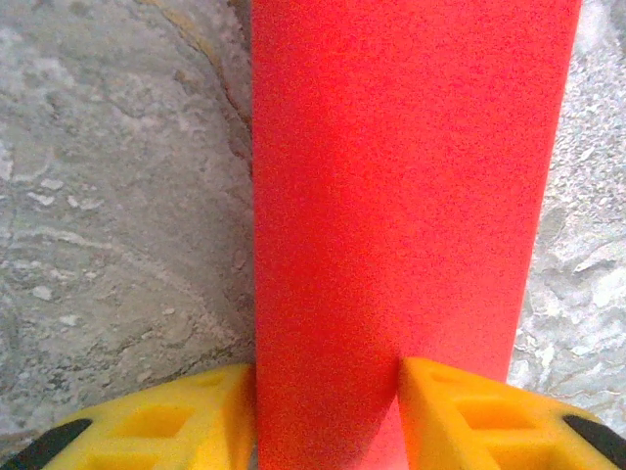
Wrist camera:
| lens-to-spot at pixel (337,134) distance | 66 millimeters |
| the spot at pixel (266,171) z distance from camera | 67 millimeters |
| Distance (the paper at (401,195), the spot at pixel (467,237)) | 24 millimeters |
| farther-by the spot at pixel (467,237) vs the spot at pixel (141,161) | 22 millimeters |
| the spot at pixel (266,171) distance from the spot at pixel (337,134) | 14 millimeters |
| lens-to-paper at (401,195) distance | 77 millimeters |
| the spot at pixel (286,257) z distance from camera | 71 millimeters |
